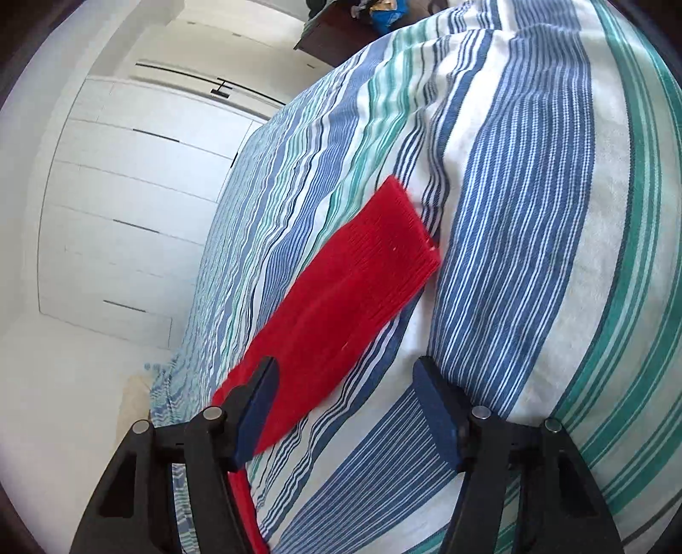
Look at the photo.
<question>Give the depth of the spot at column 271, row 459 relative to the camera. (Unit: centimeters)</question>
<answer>17.7 centimeters, roughly.</answer>
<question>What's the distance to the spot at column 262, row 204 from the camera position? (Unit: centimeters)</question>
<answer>About 33.6 centimeters.</answer>
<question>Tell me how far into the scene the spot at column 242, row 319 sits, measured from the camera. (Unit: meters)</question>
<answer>Roughly 0.297 meters.</answer>
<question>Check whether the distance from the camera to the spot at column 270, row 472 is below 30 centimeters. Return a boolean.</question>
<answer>True</answer>
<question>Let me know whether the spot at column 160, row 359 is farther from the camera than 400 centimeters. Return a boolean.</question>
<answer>False</answer>
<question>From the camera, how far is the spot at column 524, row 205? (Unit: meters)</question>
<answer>I'd say 0.066 meters.</answer>
